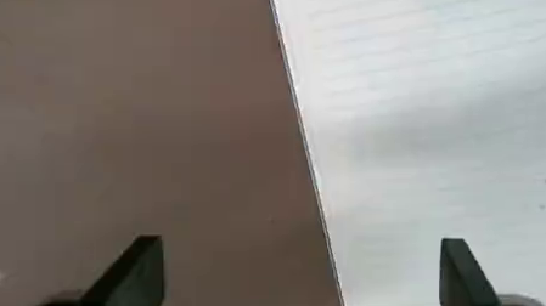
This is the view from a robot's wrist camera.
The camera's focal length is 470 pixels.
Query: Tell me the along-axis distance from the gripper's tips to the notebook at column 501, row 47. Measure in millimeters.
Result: 80 millimeters.
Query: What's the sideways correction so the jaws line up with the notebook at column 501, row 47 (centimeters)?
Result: 9.0 centimeters right.
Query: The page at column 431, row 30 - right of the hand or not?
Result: Yep.
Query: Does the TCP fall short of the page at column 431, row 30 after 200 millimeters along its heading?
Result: Nope.
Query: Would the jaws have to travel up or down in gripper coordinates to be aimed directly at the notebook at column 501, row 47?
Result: Up.
